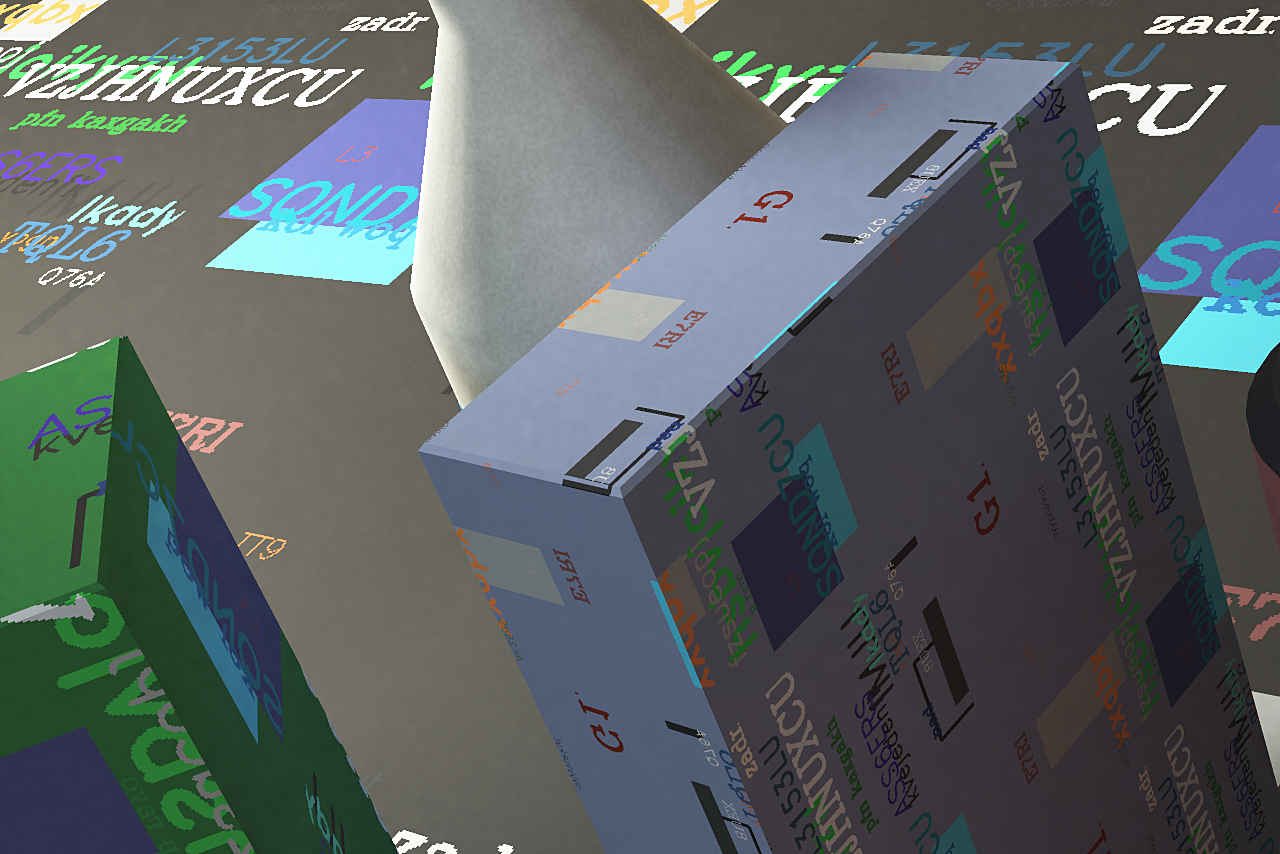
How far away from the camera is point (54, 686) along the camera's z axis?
0.996 ft

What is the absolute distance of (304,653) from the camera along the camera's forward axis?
1.925ft

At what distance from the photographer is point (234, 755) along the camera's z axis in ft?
1.07

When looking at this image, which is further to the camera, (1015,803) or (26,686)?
(1015,803)

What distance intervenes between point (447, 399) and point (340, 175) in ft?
0.57

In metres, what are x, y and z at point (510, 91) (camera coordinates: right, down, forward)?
(-0.019, -0.050, 0.369)

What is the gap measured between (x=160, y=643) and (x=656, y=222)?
0.10 meters

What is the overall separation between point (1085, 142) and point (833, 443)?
0.06 metres

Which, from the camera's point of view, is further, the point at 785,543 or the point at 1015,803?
the point at 1015,803

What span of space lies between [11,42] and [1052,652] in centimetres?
80.2

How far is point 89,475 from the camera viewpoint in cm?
32.2

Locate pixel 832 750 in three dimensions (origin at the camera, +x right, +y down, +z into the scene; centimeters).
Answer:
(2.4, 4.1, 31.3)

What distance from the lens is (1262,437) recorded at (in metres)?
0.31

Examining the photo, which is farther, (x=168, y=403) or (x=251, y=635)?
(x=168, y=403)

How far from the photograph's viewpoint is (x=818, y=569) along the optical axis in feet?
1.00

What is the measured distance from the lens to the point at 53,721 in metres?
0.31

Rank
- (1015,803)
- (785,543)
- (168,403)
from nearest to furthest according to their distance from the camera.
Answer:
1. (785,543)
2. (1015,803)
3. (168,403)

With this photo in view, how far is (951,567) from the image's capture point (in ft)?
1.07

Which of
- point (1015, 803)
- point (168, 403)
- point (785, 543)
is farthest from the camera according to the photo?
point (168, 403)

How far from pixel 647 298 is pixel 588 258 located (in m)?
0.06

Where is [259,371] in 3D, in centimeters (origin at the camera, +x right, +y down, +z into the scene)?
(-10.9, -1.6, 71.7)

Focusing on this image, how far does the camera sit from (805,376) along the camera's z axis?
0.30 m
